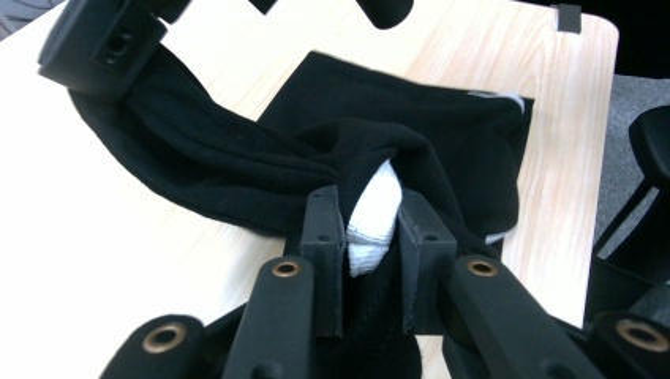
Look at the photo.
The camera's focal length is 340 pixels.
[request] What's the straight distance from the spot at pixel (x=226, y=57) over to the black cloth near (x=441, y=135)?
[reply] about 226 millimeters
[request] Work out whether the spot at pixel (x=149, y=112) or the black cloth near (x=441, y=135) is the more distant one.
[reply] the black cloth near (x=441, y=135)
[request] how far away is the spot at pixel (x=226, y=57) from the camera in this shot
[reply] about 345 millimeters
[request] Camera-to-spot at pixel (x=220, y=133) range?
[reply] about 133 millimeters
[request] How much more depth does the spot at pixel (x=11, y=261) have than the spot at pixel (x=269, y=294)?
[reply] about 177 millimeters
